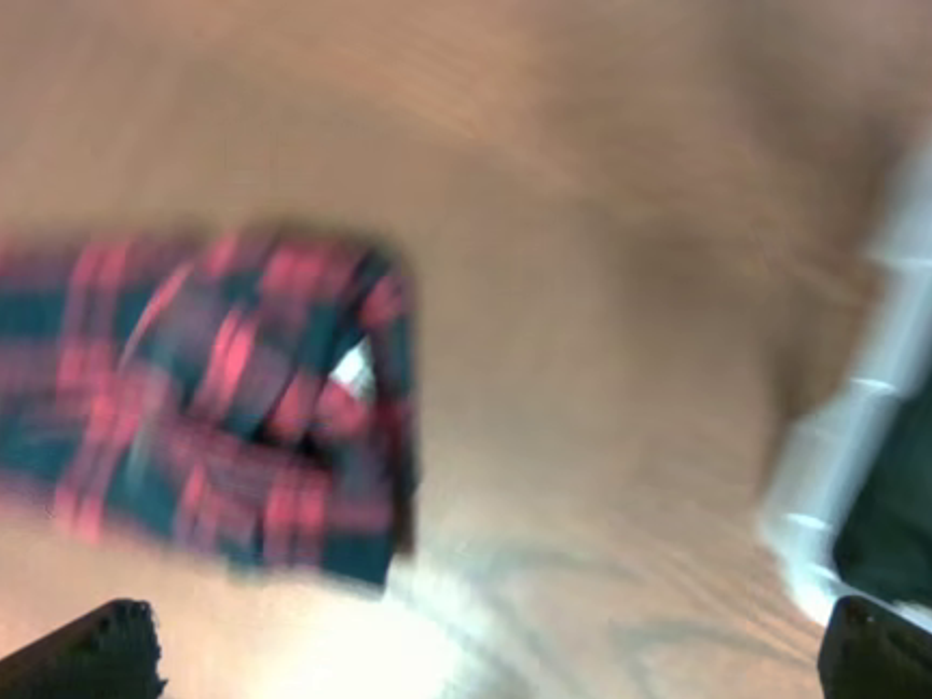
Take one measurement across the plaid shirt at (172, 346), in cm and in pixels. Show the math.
Physical size ≈ 17.7 cm
Endpoints: (148, 534), (186, 238)
Apparent size = √((186 − 148)² + (534 − 238)²) = 298 px
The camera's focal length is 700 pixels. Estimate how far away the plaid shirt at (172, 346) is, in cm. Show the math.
Depth = focal length × physical size / apparent size = 700 × 17.7 / 298 = 41.6 cm
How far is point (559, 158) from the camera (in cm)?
41.7
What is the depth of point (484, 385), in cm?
40.8
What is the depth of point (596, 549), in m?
0.392
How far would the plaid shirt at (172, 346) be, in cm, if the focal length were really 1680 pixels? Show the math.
Depth = focal length × physical size / apparent size = 1680 × 17.7 / 298 = 99.8 cm
